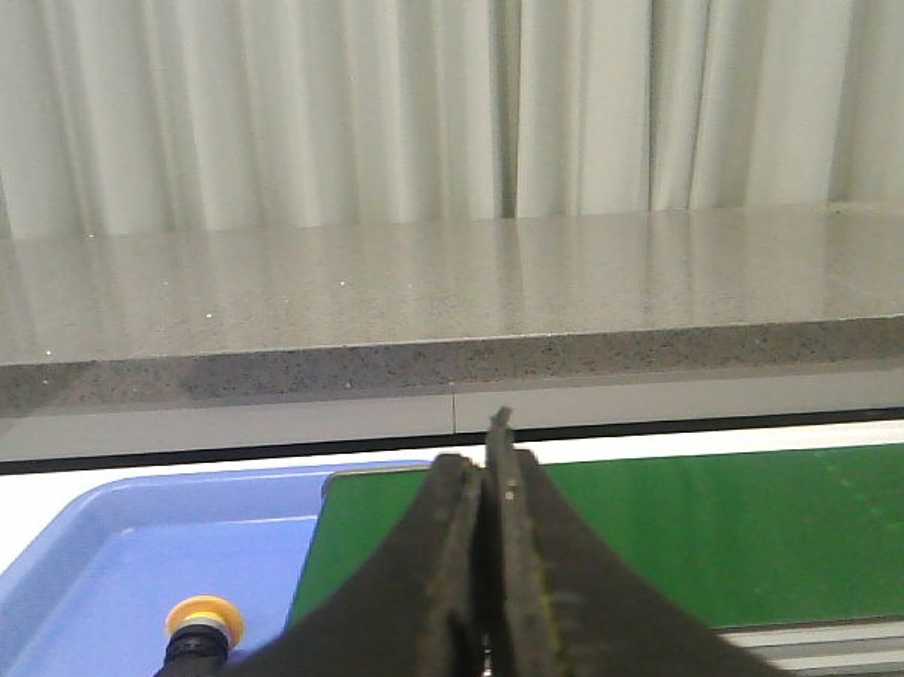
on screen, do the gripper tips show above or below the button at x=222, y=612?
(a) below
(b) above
(b)
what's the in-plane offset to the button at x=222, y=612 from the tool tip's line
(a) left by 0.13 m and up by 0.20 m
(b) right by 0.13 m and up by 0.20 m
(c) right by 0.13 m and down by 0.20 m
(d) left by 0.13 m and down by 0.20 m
(d)
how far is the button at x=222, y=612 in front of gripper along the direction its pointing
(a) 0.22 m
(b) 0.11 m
(a)
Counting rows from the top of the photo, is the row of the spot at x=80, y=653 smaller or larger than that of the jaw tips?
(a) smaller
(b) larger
(b)
